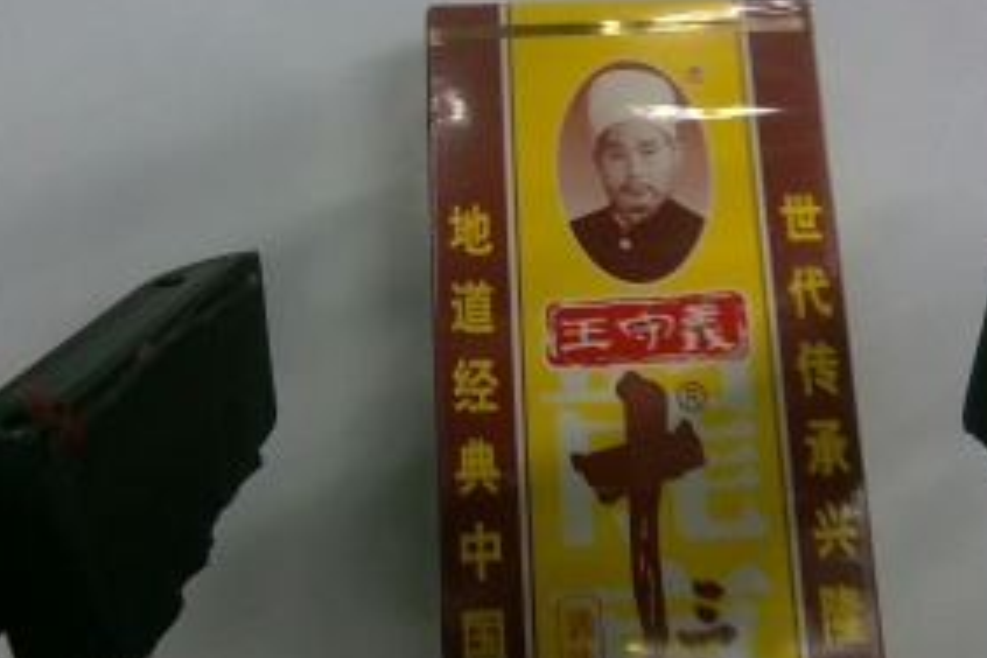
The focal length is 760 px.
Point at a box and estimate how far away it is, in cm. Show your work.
Position in the image: (656, 512)
Edges: (434, 350), (843, 337)
Size in pixels = sqrt((843 - 434)^2 + (350 - 337)^2) = 409 px
Real size ≈ 5.8 cm
Distance from the camera = focal length * real size / size in pixels = 760 * 5.8 / 409 = 10.8 cm
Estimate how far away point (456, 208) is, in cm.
10.9
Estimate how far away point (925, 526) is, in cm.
12.7
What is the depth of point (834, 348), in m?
0.107
